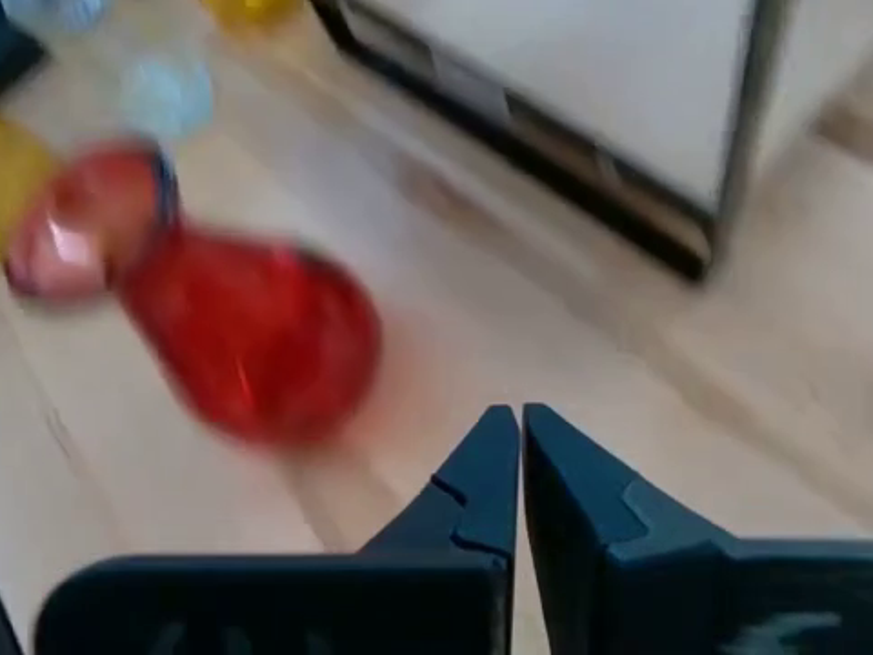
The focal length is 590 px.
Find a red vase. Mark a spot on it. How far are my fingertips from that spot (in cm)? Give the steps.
Where the fingertips would meet: pixel (519, 428), depth ≈ 10.9 cm
Red vase: pixel (253, 315), depth ≈ 16.0 cm
Forward = object depth - fingertip depth = 16.0 - 10.9 = 5.1 cm
Right of the fingertips ≈ -6.7 cm
Down from the fingertips ≈ -2.2 cm
Straight-line distance = √(forward² + right² + down²) = √(5.1² + (-6.7)² + (-2.2)²) = 8.7 cm
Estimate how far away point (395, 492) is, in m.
0.191
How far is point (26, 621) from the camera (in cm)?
20.9
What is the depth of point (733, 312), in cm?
18.4
